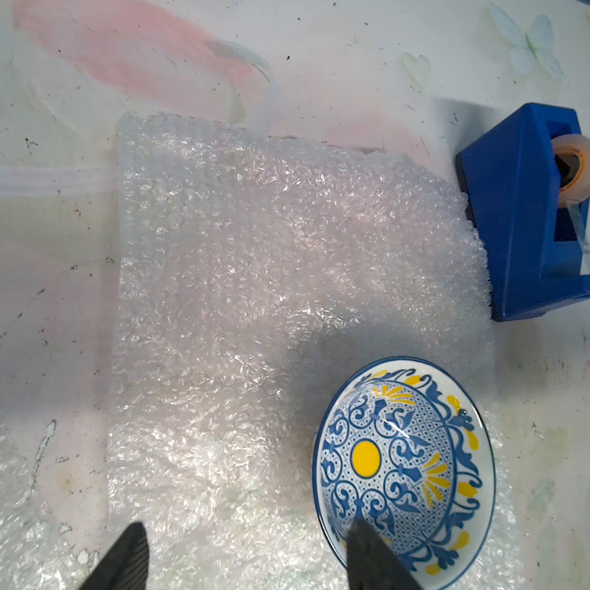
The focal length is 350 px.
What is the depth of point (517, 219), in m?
0.282
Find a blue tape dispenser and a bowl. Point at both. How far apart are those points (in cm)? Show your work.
Blue tape dispenser: pixel (532, 210), depth ≈ 27.3 cm
Bowl: pixel (402, 480), depth ≈ 23.7 cm
Gap in the image plane ≈ 21.7 cm
Depth gap = 27.3 − 23.7 = 3.6 cm
Distance = √(gap in the image plane² + depth gap²) = √(21.7² + 3.6²) = 22.0 cm
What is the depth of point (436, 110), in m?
0.334
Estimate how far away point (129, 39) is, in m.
0.245
